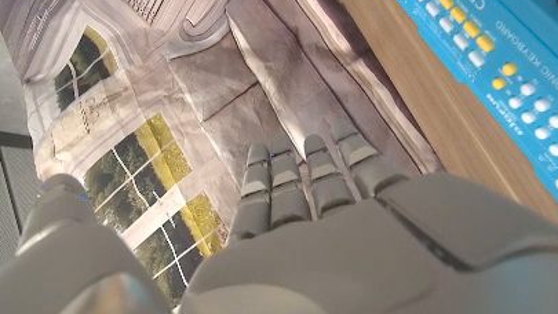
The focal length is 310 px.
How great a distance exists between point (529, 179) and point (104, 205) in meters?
0.718

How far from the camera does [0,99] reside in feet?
4.100

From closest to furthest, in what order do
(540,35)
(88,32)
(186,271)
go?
(540,35) < (186,271) < (88,32)

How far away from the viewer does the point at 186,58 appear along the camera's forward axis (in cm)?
70.0

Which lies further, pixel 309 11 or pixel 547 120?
pixel 309 11

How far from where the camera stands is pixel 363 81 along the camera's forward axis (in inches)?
24.11

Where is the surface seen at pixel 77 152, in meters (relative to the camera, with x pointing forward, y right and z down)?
(0.651, -0.451, -0.010)

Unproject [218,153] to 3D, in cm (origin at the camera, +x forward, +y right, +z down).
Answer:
(61.2, -12.5, -0.7)

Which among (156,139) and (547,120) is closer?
(547,120)

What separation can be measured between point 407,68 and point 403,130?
5.57 inches

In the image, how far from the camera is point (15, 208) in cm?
130.7

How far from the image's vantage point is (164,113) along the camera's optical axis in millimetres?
646

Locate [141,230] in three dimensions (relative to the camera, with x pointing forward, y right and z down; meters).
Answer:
(0.635, -0.296, 0.145)

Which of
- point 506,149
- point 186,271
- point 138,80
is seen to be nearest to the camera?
point 506,149

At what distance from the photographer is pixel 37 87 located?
0.782 m

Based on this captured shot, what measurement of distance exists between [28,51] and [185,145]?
22.74 inches

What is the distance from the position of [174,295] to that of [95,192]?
0.270 metres

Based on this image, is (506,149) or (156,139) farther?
(156,139)

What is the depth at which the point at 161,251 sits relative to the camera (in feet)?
2.044

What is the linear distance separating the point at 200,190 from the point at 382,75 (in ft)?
1.340

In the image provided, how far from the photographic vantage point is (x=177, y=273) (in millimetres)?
608

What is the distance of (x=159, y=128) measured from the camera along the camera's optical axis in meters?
0.636

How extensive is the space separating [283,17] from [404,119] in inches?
12.55
